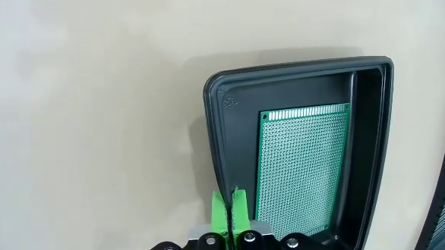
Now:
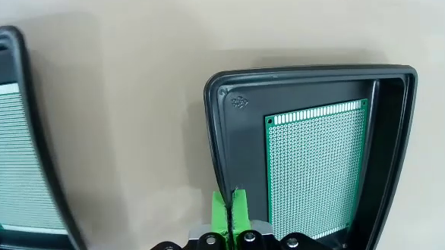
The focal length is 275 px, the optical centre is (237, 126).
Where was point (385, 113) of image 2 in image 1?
moved
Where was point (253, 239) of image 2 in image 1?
on the gripper
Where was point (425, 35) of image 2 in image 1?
[4, 162]
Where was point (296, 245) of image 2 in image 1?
on the gripper
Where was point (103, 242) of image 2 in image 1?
out of view
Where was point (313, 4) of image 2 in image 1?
out of view
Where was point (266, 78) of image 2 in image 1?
moved
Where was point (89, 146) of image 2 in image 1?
out of view
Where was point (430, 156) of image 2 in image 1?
out of view
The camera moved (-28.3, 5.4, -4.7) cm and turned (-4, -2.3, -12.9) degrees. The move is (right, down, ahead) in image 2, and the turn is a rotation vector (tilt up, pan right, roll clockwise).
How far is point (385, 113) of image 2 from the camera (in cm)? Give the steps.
In image 1: it moved, so can't triangulate
Estimated depth ~ 16.4 cm
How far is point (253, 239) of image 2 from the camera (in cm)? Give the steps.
In image 1: it moves with the camera, so can't triangulate
Estimated depth ~ 10.5 cm
